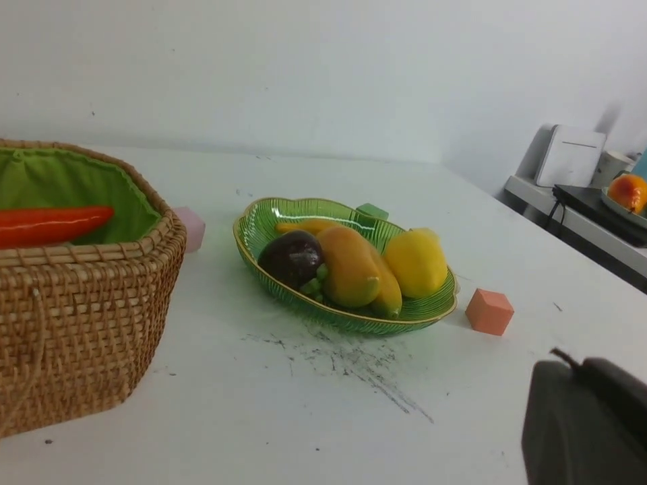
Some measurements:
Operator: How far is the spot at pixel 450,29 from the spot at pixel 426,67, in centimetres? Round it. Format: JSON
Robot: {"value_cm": 7}
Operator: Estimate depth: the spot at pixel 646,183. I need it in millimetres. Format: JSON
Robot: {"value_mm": 1291}
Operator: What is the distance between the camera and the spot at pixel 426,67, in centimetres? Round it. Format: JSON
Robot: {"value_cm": 105}
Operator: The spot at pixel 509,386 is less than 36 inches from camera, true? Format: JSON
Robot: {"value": true}
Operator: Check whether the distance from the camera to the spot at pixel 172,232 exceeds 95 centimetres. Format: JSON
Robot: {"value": false}
